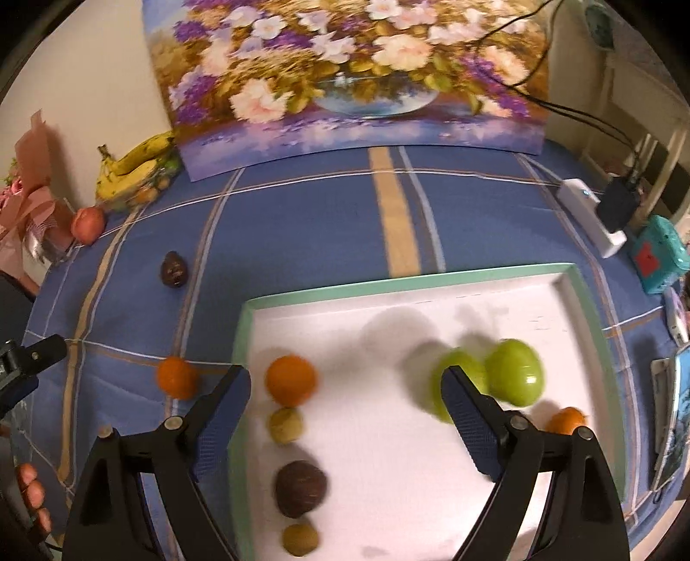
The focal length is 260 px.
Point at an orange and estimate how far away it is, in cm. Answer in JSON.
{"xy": [291, 376], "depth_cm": 15.6}
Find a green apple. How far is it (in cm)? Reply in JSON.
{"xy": [513, 365], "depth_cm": 13.5}
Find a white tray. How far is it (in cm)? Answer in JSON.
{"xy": [408, 493], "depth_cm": 13.3}
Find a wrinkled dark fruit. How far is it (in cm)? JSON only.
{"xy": [300, 487], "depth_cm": 12.0}
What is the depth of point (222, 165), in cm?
33.2
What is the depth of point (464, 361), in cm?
14.3
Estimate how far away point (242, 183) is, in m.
0.314
